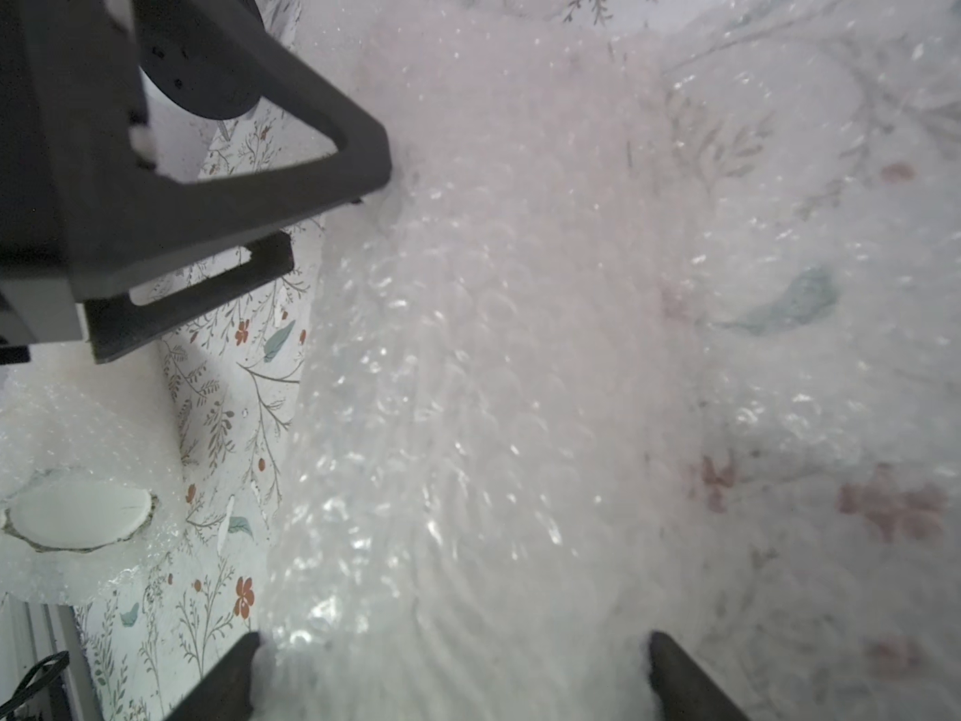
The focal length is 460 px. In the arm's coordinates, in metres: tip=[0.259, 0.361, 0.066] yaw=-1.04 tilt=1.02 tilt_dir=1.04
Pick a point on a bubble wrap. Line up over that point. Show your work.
Bubble wrap: at (82, 417)
Spot straight below the gripper: (572, 646)
Offset right in the image: about -0.256 m
Offset up in the image: about 0.099 m
Image right, in the arm's axes = (cos(yaw), sin(yaw)) = (cos(-1.04), sin(-1.04)) = (0.506, -0.862)
Image up, in the arm's axes = (-sin(yaw), cos(yaw)) = (0.862, 0.506)
Move = offset right * image right + offset up * image up = -0.256 * (0.506, -0.862) + 0.099 * (0.862, 0.506) = (-0.044, 0.271) m
New position = tip + move = (0.259, 0.361) + (-0.044, 0.271) = (0.215, 0.632) m
Distance to move = sqrt((-0.044)^2 + 0.271^2) = 0.275 m
Already lined up (within 0.02 m)? 0.275 >= 0.02, so no
